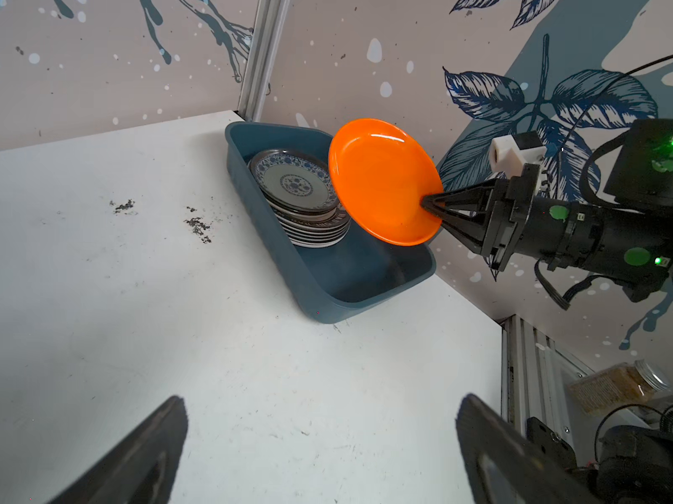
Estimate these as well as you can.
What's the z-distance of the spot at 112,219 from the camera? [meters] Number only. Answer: 0.332
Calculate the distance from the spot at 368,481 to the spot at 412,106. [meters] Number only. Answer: 0.516
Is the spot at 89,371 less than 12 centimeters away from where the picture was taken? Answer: no
